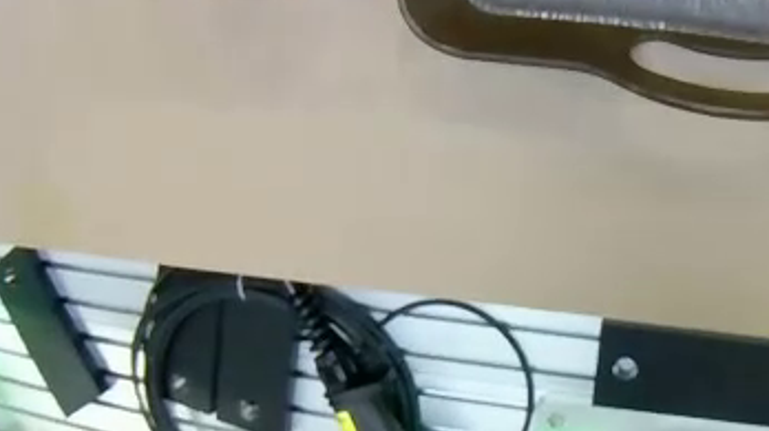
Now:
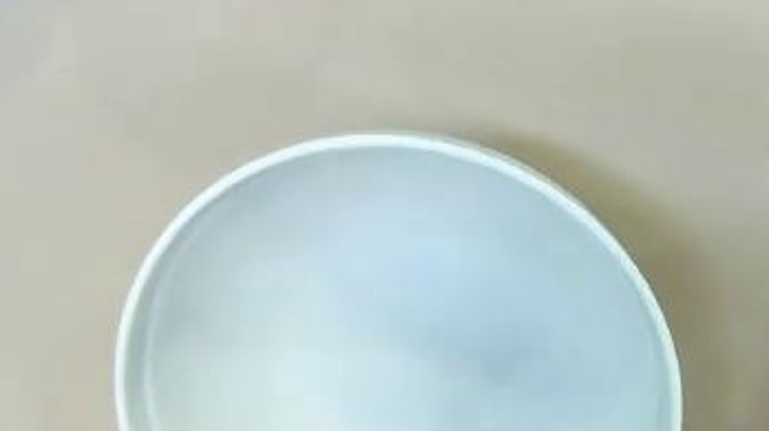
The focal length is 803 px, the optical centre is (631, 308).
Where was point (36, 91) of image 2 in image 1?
out of view
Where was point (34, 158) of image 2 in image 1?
out of view
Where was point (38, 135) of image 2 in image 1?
out of view
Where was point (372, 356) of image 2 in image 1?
out of view
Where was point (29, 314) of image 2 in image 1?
out of view
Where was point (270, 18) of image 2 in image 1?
out of view
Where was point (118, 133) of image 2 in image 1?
out of view
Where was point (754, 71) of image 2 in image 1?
out of view
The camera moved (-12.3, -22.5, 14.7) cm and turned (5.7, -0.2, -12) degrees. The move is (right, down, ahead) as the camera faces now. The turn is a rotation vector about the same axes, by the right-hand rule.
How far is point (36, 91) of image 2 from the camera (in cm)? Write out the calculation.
Match in image 1: out of view, so can't triangulate
Depth ≈ 19.3 cm
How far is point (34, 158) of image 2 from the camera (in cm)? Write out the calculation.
Match in image 1: out of view, so can't triangulate
Depth ≈ 19.8 cm
